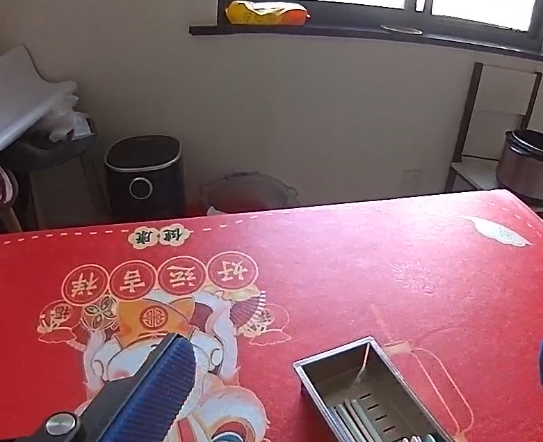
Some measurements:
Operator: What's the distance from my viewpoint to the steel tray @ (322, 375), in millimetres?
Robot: around 444 millimetres
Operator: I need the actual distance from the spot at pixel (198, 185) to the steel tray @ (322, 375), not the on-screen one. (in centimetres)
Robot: around 109.7 centimetres
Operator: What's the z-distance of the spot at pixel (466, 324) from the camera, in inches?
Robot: around 20.2 inches
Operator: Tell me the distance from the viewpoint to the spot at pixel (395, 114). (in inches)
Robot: around 57.5 inches
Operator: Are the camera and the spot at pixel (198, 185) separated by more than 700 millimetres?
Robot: yes
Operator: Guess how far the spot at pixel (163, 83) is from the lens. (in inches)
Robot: around 49.3 inches
